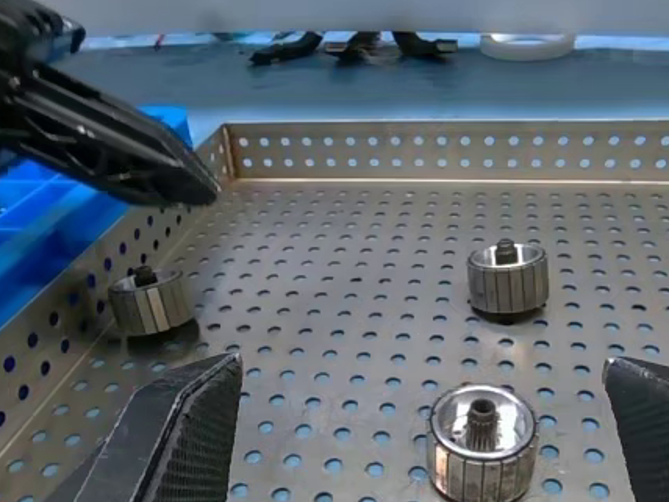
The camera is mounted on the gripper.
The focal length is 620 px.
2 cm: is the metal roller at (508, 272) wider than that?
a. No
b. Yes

b. Yes

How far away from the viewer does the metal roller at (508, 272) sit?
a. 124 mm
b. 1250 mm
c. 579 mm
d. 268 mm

d. 268 mm

